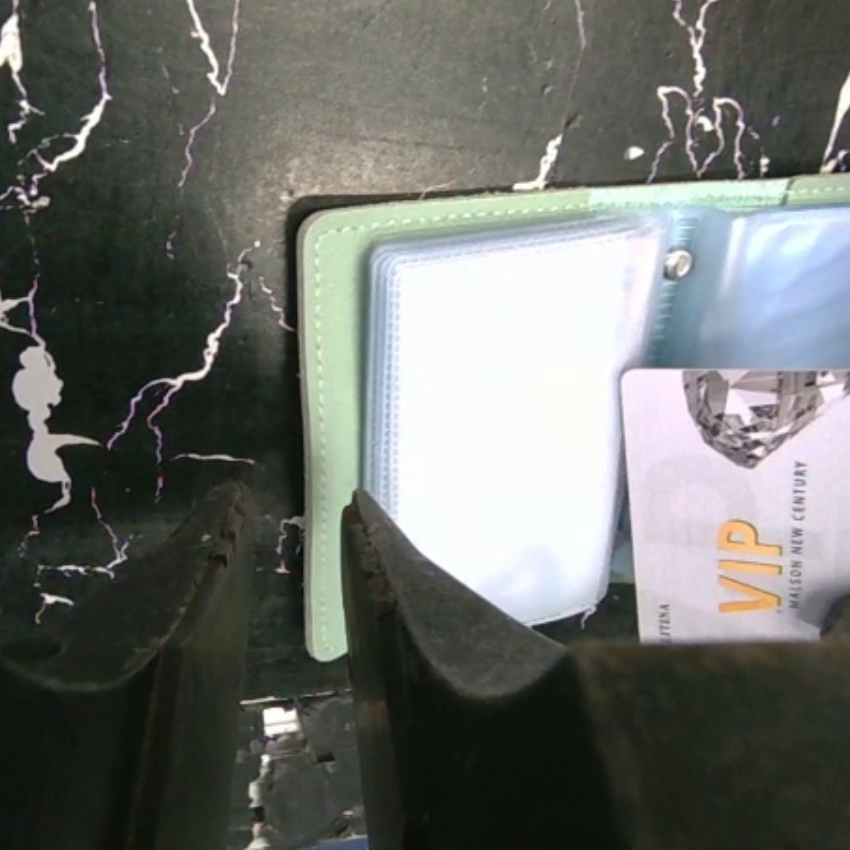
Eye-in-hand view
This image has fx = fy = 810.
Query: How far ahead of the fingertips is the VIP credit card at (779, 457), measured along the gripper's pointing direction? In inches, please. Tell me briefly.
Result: 0.4 inches or so.
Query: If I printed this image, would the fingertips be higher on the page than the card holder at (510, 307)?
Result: No.
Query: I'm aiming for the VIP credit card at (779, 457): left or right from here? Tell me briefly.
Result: Right for the VIP credit card at (779, 457).
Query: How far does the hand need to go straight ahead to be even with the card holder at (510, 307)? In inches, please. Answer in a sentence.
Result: I'd say 1.2 inches.
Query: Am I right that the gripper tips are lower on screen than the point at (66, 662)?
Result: No.
